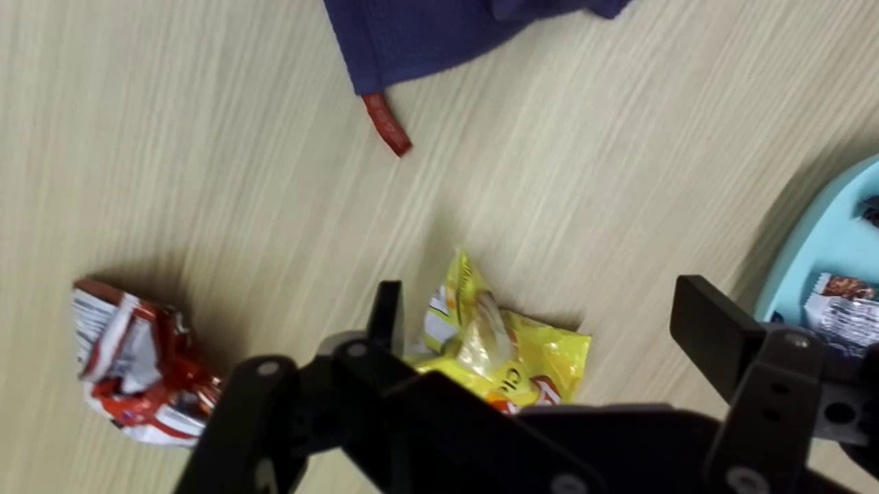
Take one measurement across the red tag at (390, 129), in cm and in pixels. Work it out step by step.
Physical span ≈ 4.0 cm
Edge pixels: (369, 94), (404, 153)
Span in pixels = √((404 − 369)² + (153 − 94)²) = 69 px
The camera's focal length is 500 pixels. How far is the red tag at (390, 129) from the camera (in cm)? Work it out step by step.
Distance = focal length × physical span ÷ span in pixels = 500 × 4.0 ÷ 69 = 29.0 cm
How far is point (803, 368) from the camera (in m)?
0.104
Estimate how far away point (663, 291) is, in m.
0.345
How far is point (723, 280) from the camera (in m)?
0.342
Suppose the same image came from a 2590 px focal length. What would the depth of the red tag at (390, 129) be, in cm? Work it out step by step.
Distance = focal length × physical span ÷ span in pixels = 2590 × 4.0 ÷ 69 = 150.1 cm
